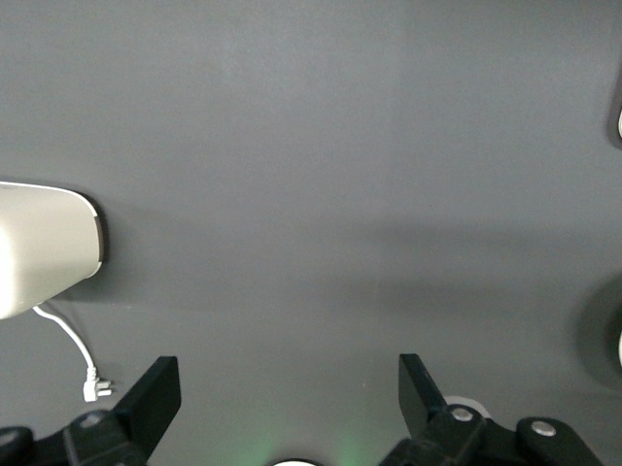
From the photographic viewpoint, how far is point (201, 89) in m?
0.482

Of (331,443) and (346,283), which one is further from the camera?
(331,443)

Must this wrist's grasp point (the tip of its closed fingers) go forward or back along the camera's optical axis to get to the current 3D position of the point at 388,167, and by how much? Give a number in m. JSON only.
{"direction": "forward", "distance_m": 0.325}

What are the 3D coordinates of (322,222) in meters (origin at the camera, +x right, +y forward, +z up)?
(0.011, 0.519, 0.020)

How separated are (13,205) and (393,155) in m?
0.455

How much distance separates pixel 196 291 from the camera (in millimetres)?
567

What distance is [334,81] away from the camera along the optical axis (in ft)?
1.526

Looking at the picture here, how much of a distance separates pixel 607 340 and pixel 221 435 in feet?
2.035

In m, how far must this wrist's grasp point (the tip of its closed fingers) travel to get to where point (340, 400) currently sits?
0.483

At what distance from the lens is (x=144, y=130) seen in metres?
0.503

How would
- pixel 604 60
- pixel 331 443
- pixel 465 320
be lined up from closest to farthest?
pixel 604 60
pixel 465 320
pixel 331 443

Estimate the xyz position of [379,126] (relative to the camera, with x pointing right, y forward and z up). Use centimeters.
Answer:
(8.3, 47.6, 14.0)

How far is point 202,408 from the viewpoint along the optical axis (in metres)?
0.630

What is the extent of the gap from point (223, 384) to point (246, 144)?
0.387m

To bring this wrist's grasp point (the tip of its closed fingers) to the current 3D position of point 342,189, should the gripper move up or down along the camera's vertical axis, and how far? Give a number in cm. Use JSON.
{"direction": "up", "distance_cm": 12.5}

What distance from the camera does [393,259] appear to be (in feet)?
1.722

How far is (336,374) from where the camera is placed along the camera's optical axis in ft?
1.925

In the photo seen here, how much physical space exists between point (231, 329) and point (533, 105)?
51.2cm

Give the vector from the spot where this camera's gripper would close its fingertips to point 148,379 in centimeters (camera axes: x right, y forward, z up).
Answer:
(-4.8, -3.3, 1.2)

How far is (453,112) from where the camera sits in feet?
1.520

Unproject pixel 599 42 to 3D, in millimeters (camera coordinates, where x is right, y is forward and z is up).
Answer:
(327, 429, 224)

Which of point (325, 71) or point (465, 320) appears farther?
point (465, 320)

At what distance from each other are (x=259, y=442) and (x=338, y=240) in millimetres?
387

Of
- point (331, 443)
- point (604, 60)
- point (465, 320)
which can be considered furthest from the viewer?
point (331, 443)

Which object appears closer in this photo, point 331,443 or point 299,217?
point 299,217

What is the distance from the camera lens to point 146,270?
56.4cm

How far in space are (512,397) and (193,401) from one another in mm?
509
